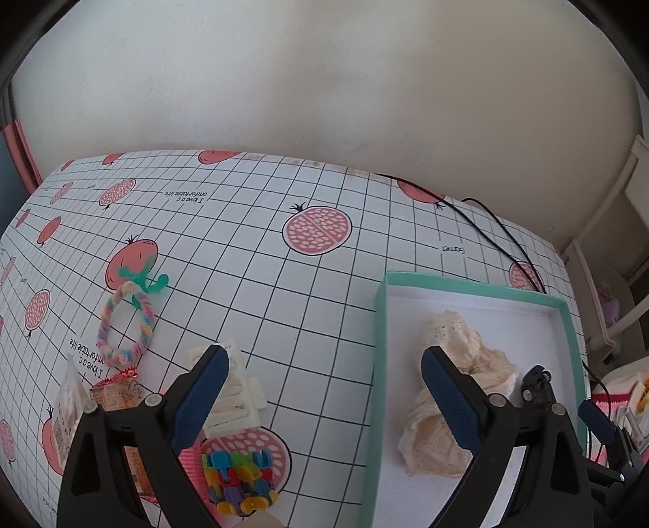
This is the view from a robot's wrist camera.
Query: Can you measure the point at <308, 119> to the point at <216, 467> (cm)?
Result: 41.2 cm
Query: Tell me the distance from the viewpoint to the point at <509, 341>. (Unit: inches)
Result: 7.1 in
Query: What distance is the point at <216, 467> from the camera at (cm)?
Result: 9.5 cm
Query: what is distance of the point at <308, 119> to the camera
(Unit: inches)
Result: 12.7 in
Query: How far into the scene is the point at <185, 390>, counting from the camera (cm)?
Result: 7.1 cm
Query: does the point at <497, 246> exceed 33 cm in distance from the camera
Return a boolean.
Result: false
